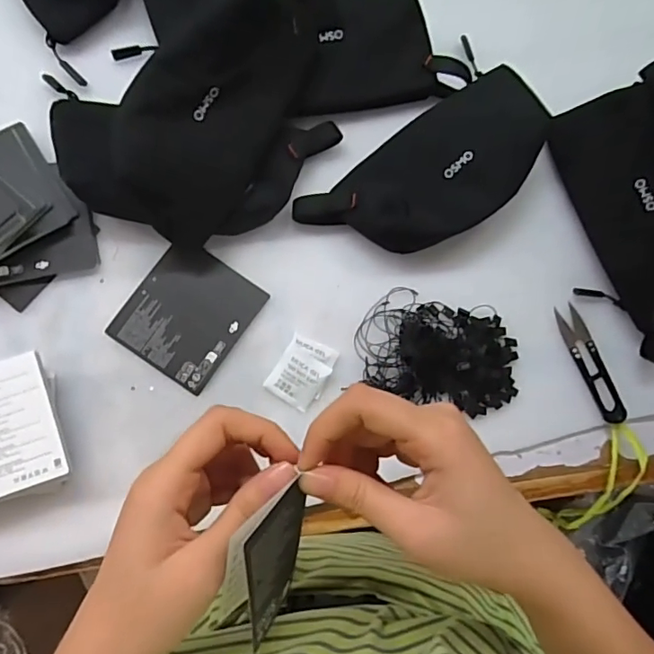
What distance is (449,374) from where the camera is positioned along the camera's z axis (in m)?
0.412

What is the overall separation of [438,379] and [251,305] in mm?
163

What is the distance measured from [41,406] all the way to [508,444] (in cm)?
35.6

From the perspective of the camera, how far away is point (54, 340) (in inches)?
15.71

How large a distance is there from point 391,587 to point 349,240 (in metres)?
0.264

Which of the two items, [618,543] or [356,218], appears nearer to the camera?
[356,218]

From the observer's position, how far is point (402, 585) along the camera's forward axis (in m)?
0.343

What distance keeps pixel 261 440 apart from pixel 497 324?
260 mm

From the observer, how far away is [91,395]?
0.396m

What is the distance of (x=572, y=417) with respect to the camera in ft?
1.391

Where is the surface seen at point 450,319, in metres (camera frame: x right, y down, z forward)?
(0.102, -0.006, 0.423)

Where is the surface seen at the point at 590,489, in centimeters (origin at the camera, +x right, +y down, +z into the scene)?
(21.8, 13.4, 42.1)

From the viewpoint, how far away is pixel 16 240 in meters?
0.386

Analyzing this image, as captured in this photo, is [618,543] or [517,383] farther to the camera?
[618,543]

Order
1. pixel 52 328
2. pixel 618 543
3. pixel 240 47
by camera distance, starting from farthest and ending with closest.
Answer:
1. pixel 618 543
2. pixel 52 328
3. pixel 240 47

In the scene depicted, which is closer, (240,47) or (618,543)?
(240,47)

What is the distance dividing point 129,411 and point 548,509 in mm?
392

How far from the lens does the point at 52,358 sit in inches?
15.67

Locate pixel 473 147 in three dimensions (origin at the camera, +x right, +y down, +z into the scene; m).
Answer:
(0.117, -0.143, 0.408)

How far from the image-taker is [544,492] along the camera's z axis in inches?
16.63

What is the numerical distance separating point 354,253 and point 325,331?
2.82 inches

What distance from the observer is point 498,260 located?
437 mm

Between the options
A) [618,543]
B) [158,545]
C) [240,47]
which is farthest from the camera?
[618,543]
